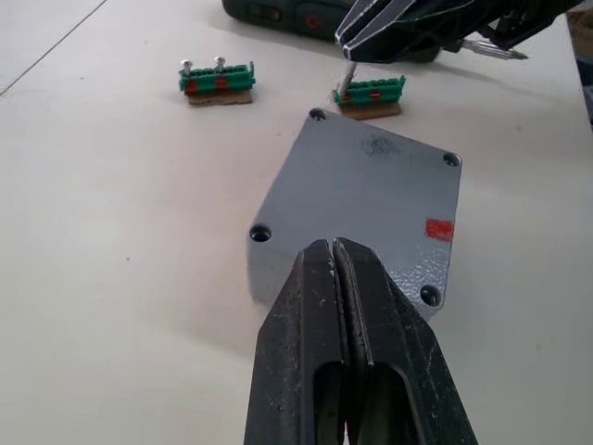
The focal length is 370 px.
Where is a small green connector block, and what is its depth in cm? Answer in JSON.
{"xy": [385, 90], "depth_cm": 24.4}
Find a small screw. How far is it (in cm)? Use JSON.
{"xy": [186, 64], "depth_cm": 22.2}
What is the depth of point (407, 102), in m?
0.26
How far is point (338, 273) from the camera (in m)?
0.08
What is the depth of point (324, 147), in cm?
15.7
